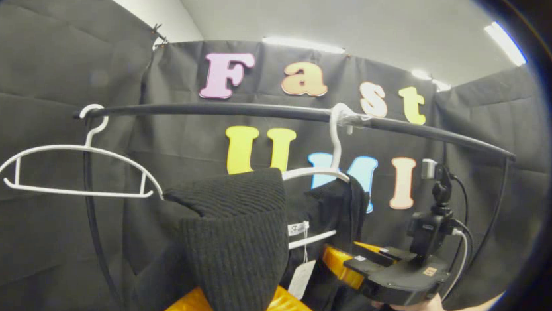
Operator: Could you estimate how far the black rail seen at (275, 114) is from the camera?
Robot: About 292 mm.
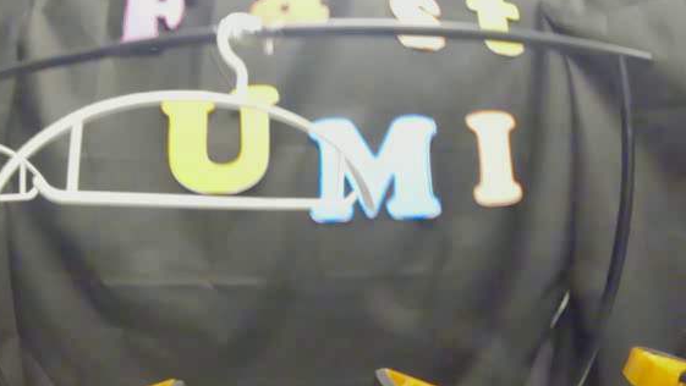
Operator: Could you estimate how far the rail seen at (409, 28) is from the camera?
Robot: About 351 mm.
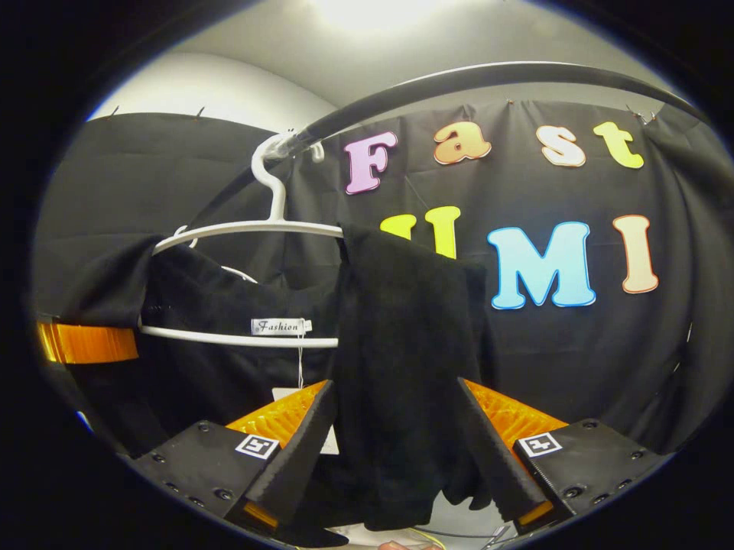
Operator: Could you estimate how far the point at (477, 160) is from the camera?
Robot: About 744 mm.
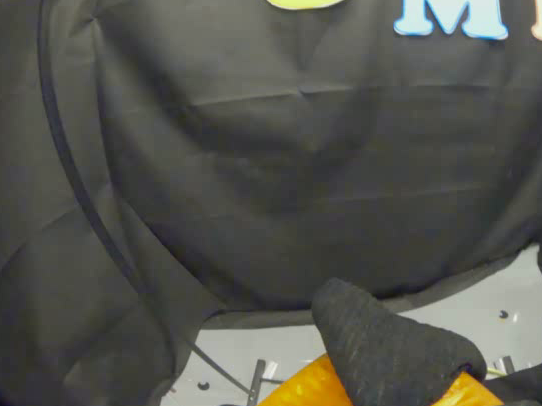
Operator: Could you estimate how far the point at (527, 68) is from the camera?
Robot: About 658 mm.
